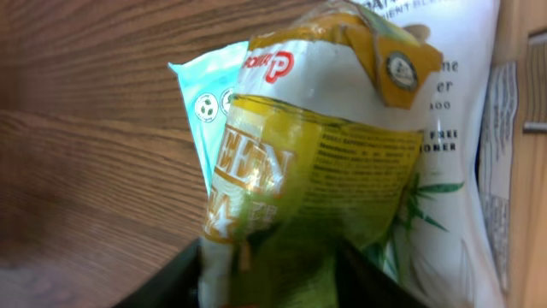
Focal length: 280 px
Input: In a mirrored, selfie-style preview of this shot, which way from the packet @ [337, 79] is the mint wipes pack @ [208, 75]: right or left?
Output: right
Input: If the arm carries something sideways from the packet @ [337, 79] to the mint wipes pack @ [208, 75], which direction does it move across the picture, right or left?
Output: left
